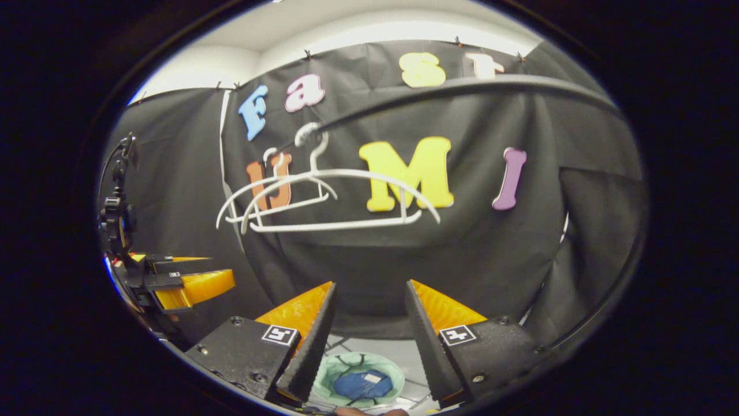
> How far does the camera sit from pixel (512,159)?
55.4 cm
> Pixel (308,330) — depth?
7.7 cm
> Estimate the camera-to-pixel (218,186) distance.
69.3 cm
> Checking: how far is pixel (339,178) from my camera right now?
69.5 cm
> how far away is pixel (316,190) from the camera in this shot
72.6 cm
